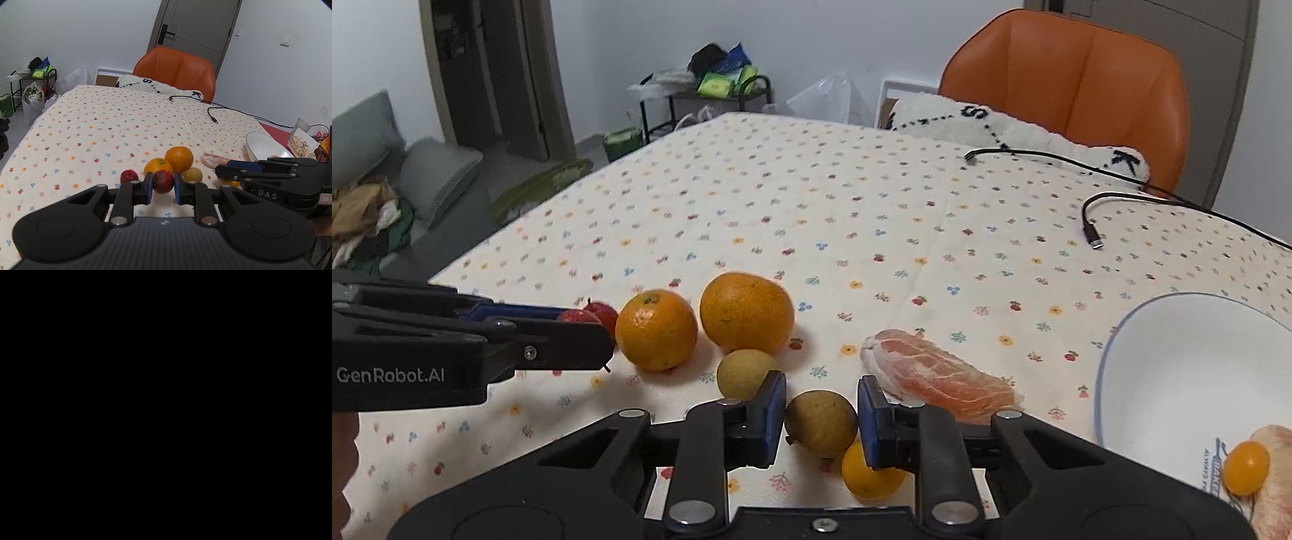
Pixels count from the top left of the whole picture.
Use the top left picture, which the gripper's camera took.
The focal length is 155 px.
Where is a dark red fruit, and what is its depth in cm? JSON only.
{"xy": [163, 182], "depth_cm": 14.0}
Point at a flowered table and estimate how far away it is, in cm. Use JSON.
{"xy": [99, 129], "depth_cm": 27.2}
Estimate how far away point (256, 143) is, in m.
0.357
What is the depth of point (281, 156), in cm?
34.7
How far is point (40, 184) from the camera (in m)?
0.143
